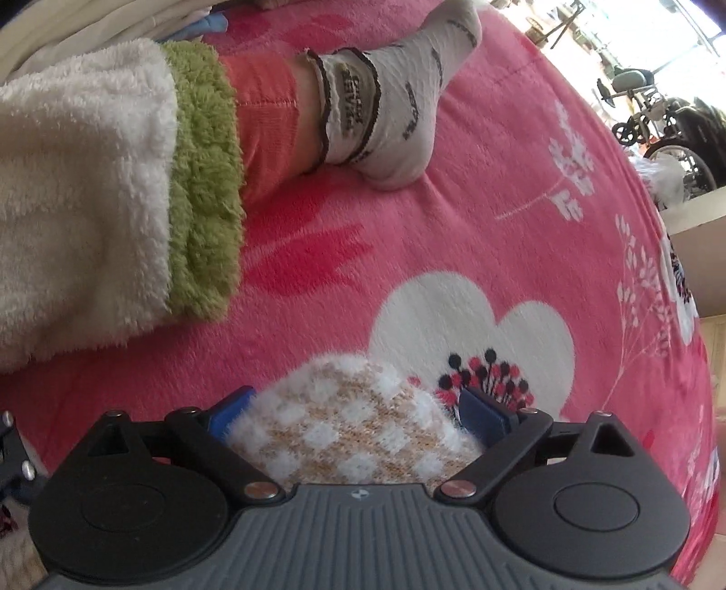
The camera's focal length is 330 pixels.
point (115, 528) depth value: 3.7 centimeters
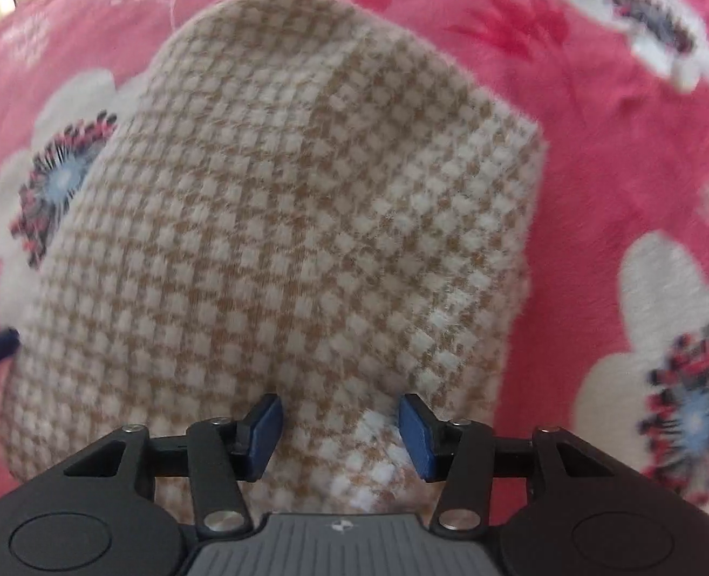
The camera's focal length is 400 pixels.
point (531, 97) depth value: 24.6 centimeters
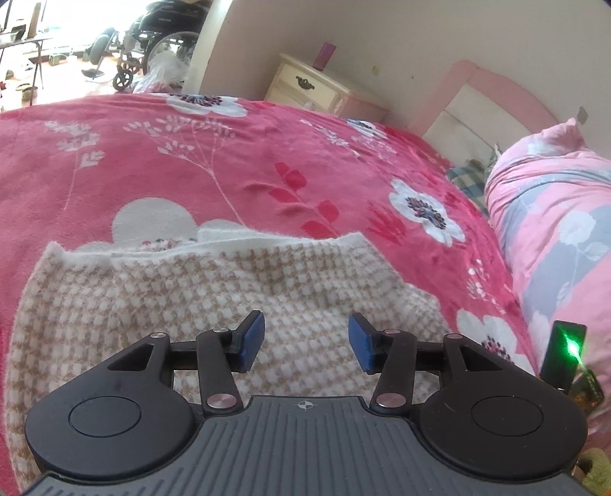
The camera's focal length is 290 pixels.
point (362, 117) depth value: 129.2 centimeters
